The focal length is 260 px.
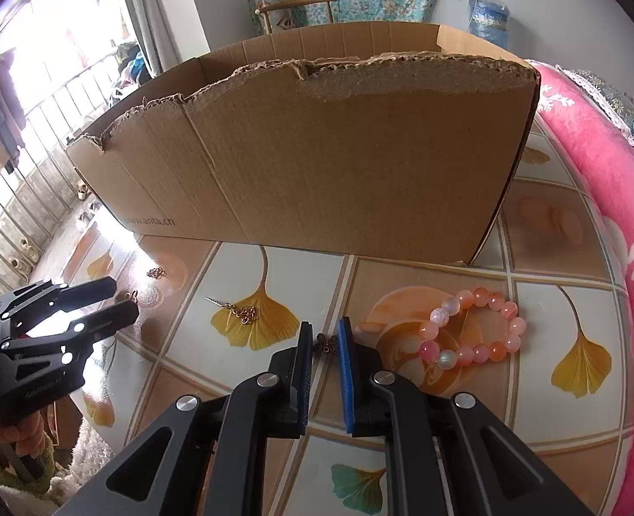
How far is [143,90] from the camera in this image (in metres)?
0.186

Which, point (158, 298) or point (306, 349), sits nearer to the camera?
point (306, 349)

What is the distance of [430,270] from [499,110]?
0.096 m

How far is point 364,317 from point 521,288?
0.316ft

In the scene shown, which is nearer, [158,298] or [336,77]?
[336,77]

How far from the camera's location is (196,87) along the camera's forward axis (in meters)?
0.256

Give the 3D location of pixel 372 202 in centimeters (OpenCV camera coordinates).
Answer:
(2.5, -2.5, 11.5)

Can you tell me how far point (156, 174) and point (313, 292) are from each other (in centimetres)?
11.7

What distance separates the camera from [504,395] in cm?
8.9

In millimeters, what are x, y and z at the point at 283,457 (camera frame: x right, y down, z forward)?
(-16, 90, 94)

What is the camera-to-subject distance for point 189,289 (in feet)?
0.525

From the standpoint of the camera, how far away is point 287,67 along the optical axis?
70 mm

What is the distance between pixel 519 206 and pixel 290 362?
0.188 m

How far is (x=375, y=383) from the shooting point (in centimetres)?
7.3

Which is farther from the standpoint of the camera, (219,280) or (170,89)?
(170,89)

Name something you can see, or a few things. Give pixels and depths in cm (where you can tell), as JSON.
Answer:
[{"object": "pin", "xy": [239, 310], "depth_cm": 14.4}, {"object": "small dark butterfly charm", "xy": [325, 343], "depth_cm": 12.5}, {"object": "pink bead bracelet", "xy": [475, 327]}, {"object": "pink blanket", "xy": [616, 205]}]

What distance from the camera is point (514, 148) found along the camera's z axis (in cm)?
7.0

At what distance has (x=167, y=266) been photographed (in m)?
0.177
